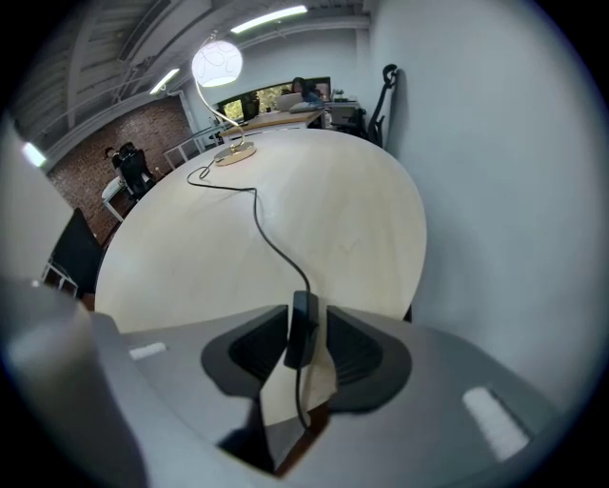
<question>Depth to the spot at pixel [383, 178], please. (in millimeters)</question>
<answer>About 244 millimeters</answer>
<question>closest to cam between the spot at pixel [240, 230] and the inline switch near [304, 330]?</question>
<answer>The inline switch near [304, 330]</answer>
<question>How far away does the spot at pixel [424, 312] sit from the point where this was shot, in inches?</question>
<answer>About 19.4 inches</answer>
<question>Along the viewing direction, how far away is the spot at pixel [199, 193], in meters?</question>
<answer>About 0.306 meters</answer>
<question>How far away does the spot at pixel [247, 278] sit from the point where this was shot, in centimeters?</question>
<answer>About 15.1 centimeters</answer>
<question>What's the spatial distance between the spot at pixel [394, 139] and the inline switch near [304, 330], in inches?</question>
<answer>About 59.7 inches</answer>
